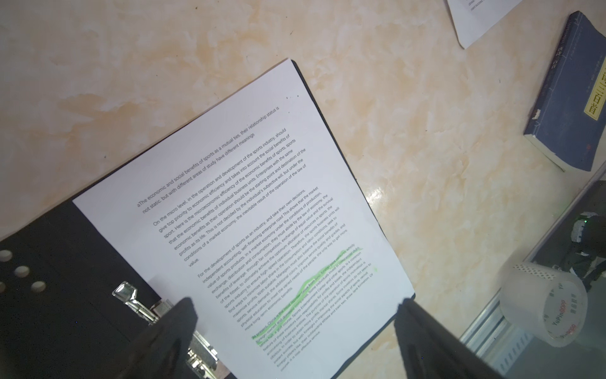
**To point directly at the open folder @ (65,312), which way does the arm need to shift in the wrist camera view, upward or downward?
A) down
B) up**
A

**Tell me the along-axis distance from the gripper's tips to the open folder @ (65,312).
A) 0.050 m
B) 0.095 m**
A

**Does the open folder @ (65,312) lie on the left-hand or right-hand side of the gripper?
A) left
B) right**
A

